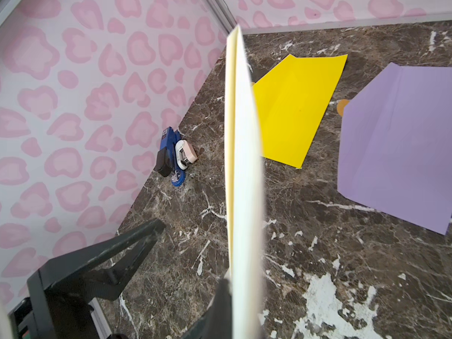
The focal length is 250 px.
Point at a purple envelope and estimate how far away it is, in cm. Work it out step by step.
Location: (412, 118)
Edge pixels: (382, 211), (428, 67)
Size in pixels = sqrt((428 - 382)^2 + (211 - 67)^2) = 151 px
Physical size: about 21.8 cm
Distance = focal length * physical size / size in pixels = 250 * 21.8 / 151 = 36.1 cm
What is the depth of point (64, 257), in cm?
17.1
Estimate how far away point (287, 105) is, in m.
0.49
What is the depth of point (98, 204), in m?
0.63
